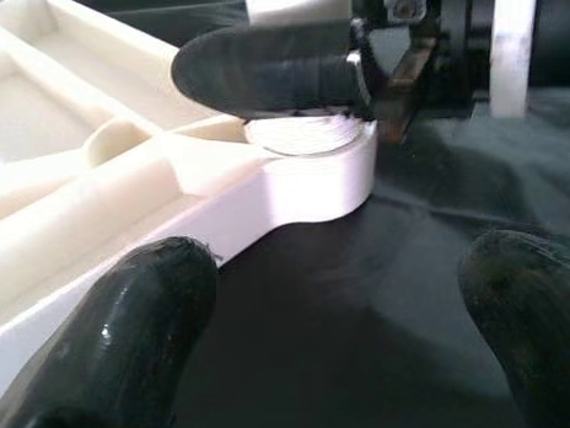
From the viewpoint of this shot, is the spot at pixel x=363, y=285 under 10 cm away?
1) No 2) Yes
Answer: 1
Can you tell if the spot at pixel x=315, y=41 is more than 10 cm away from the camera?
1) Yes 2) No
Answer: 1
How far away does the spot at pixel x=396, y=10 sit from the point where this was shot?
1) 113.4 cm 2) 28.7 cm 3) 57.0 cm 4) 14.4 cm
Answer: 4
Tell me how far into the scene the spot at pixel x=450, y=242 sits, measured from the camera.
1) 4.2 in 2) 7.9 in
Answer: 2
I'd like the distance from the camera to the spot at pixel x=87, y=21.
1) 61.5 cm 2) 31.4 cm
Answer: 2
